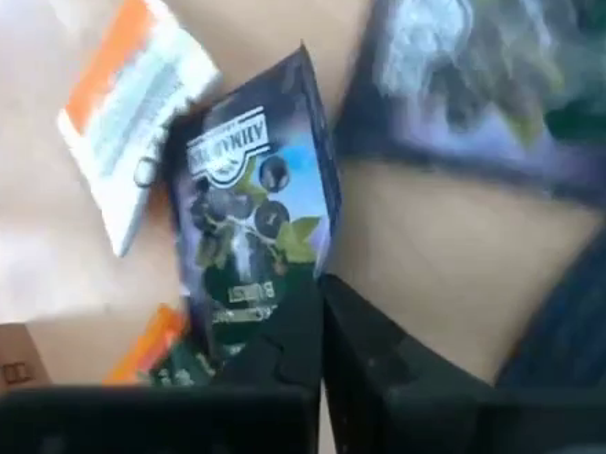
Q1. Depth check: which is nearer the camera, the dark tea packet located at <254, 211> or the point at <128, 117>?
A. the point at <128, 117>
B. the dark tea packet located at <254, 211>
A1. B

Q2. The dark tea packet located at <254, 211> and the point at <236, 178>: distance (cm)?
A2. 1.1 cm

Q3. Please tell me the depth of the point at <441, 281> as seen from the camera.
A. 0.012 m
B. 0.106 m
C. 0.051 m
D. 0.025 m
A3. B

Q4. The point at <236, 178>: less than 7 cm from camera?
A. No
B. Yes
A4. A

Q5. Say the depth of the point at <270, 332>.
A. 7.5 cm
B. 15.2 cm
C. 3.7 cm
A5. A

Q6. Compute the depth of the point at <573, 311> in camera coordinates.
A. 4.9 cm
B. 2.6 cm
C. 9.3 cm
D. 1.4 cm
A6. C

